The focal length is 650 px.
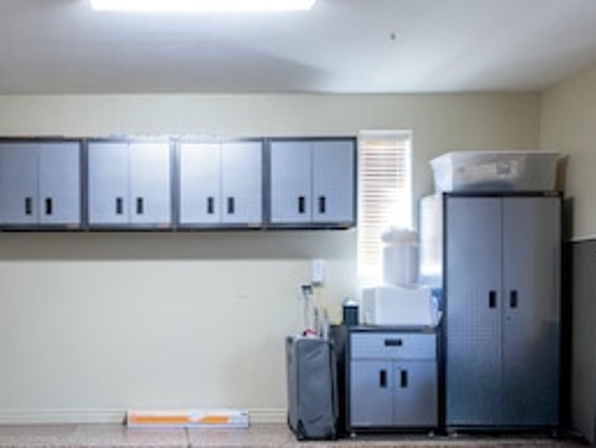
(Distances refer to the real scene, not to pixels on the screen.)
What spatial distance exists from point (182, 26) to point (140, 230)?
176cm

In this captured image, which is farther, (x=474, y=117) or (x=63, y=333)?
(x=474, y=117)

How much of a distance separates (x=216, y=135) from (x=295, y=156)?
66cm

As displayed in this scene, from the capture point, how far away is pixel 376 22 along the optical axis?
4361mm

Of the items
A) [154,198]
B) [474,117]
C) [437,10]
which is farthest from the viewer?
[474,117]

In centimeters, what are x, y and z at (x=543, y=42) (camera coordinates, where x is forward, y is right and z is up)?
(494, 154, 116)

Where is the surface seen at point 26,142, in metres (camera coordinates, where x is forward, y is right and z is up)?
(4.86, -2.13, 0.65)

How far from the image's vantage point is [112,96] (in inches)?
211

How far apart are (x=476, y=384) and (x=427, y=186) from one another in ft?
5.53

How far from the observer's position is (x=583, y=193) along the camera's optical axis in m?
5.56

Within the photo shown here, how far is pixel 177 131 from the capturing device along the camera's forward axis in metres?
5.46

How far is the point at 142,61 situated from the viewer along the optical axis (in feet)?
15.4

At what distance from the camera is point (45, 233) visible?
202 inches

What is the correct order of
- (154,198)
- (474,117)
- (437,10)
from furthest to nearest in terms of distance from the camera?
(474,117)
(154,198)
(437,10)

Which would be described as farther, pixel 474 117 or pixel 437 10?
pixel 474 117

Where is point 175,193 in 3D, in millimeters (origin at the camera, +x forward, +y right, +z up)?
(5087, -995, 233)

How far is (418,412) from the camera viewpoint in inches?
200

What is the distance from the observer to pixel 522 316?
17.5 feet

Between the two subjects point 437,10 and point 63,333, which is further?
point 63,333

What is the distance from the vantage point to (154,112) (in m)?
5.43

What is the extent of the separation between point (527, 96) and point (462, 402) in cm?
268

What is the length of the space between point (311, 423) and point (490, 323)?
1.54 m

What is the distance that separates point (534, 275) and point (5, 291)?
13.6ft
